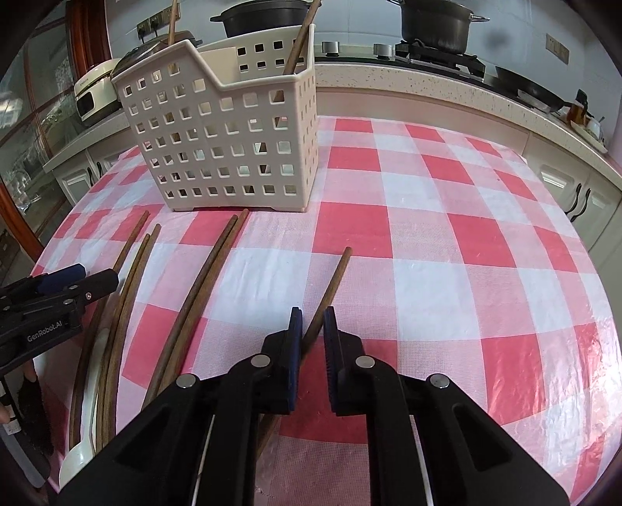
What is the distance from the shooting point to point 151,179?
10.71 inches

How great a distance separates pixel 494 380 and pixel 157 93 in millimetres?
289

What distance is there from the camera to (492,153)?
280 millimetres

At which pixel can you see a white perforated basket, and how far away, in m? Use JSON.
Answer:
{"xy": [218, 129], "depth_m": 0.139}

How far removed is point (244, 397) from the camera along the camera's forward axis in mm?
58

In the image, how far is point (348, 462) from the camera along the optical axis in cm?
8.3

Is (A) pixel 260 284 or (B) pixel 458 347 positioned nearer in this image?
(B) pixel 458 347

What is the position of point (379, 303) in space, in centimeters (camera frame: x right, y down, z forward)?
(4.0, 2.7, 13.9)

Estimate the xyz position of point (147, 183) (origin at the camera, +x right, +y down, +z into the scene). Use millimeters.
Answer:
(-228, -104, 265)

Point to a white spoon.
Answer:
(78, 463)

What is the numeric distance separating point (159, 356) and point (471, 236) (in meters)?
0.25

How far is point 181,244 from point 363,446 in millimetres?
192

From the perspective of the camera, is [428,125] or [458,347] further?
[428,125]

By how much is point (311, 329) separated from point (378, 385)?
71mm

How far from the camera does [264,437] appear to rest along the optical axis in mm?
93

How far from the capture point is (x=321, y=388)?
110 mm

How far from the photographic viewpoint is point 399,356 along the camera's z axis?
0.383 ft

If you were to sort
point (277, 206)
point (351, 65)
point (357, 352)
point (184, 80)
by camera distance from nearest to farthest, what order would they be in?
1. point (357, 352)
2. point (184, 80)
3. point (277, 206)
4. point (351, 65)

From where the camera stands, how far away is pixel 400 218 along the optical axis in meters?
0.18
